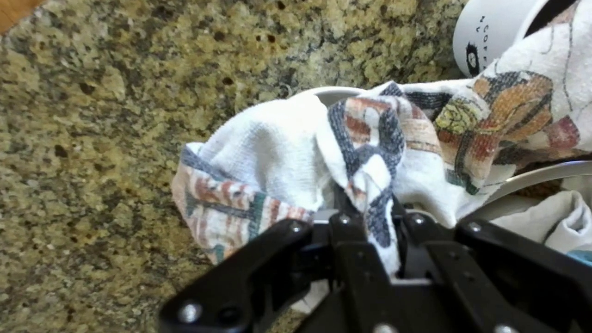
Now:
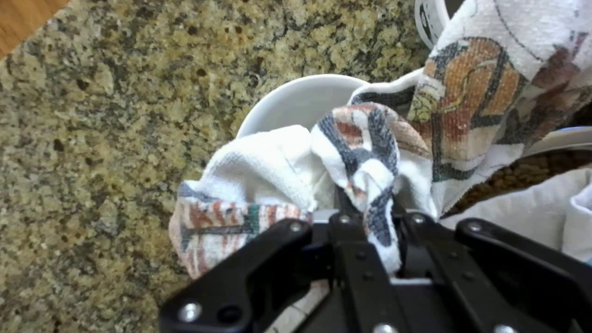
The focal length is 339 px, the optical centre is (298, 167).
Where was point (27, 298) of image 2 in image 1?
[34, 293]
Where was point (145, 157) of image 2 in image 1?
[163, 163]
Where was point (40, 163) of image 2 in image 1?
[39, 169]
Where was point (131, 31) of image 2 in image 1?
[146, 33]
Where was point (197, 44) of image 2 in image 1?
[224, 51]
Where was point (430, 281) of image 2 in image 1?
on the gripper
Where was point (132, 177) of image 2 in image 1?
[149, 182]
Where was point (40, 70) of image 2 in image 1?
[30, 70]
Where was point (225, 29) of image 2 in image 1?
[257, 37]
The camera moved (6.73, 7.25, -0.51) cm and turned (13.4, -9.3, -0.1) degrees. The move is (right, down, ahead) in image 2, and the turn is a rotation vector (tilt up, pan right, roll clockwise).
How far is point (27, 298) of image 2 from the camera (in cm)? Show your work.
Same point in image 1: (34, 293)
Lens distortion: small
With the camera's turn undone = (34, 293) rotated by (-13.4, 9.3, 0.1) degrees = (89, 373)
Disparity in y = 373 − 298 = 75 px
Pixels from centre = 373 − 167 = 206 px
Depth = (focal length × move down − pixels from centre × move ahead) ÷ disparity = (339 × 7.25 − 206 × (-0.51)) ÷ 75 = (2457.75 − (-105.06)) ÷ 75 = 2562.81 ÷ 75 = 34.2 cm
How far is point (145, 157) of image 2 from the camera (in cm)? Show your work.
Same point in image 1: (163, 163)
Lens distortion: small
With the camera's turn undone = (163, 163) rotated by (-13.4, 9.3, 0.1) degrees = (221, 242)
Disparity in y = 242 − 157 = 85 px
Pixels from centre = 242 − 167 = 75 px
Depth = (focal length × move down − pixels from centre × move ahead) ÷ disparity = (339 × 7.25 − 75 × (-0.51)) ÷ 85 = (2457.75 − (-38.25)) ÷ 85 = 2496 ÷ 85 = 29.4 cm
